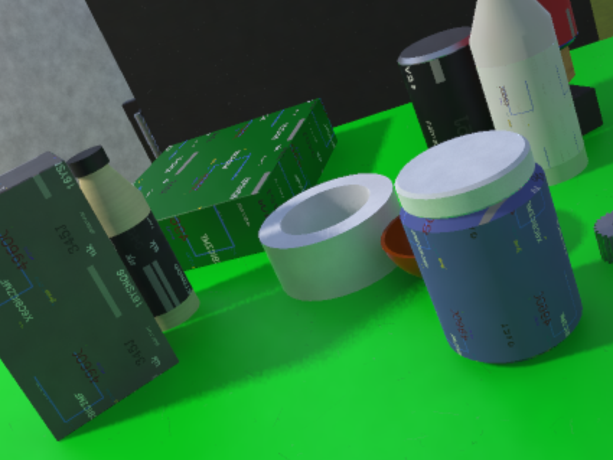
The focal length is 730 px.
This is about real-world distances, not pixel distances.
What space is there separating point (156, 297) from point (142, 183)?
253 millimetres

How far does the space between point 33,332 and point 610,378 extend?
0.362 m

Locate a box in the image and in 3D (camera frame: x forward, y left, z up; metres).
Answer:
(235, 182), at (0.692, 0.067, 0.045)

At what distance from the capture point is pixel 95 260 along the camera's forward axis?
509 mm

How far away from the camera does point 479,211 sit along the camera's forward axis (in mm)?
366

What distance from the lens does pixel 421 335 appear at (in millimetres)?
464

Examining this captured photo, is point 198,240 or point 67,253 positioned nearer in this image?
point 67,253

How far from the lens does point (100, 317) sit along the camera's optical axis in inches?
20.42

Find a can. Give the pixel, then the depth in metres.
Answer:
[444, 87], 0.625 metres

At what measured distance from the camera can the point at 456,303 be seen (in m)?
0.395

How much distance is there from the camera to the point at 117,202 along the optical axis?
56.9 centimetres

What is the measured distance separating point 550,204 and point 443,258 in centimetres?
6.3

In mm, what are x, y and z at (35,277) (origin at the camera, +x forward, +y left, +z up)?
(493, 182, -32)

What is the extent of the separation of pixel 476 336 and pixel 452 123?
0.285 meters

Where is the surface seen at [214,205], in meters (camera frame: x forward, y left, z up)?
(0.660, 0.083, 0.022)

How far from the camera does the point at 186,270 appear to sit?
27.76 inches

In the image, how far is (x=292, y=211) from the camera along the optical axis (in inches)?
23.82
